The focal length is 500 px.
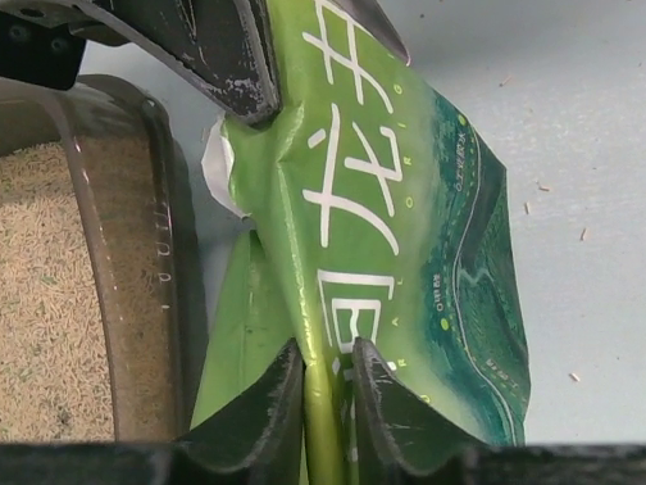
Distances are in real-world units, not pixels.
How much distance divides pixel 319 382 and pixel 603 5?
309mm

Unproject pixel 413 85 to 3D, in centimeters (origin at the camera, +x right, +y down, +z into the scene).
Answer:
(3.4, -5.9, 18.8)

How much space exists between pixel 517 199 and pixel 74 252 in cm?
32.9

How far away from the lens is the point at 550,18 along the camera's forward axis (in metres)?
0.313

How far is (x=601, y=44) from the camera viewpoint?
302 mm

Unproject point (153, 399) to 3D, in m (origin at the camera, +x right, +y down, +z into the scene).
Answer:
(-0.097, 0.090, 0.280)

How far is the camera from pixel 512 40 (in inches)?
12.54

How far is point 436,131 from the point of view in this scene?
0.198m

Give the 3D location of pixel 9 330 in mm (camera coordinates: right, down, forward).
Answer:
(-259, 73, 410)

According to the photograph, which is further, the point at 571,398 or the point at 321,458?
the point at 571,398

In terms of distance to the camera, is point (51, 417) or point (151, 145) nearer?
point (151, 145)

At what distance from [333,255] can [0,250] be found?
39.1 centimetres

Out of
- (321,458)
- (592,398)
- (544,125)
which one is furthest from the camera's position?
(544,125)

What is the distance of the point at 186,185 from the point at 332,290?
0.238m

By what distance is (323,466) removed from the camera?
119 millimetres

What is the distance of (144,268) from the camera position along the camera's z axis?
292 mm

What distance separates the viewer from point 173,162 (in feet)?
1.046

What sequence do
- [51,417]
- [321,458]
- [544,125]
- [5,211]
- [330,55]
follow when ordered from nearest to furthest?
[321,458] < [330,55] < [544,125] < [51,417] < [5,211]

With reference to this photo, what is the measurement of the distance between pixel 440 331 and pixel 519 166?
166mm

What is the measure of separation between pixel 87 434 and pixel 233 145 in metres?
0.324

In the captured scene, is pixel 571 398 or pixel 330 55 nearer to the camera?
pixel 330 55

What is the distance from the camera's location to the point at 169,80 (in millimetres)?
397

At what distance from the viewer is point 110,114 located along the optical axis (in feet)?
0.987
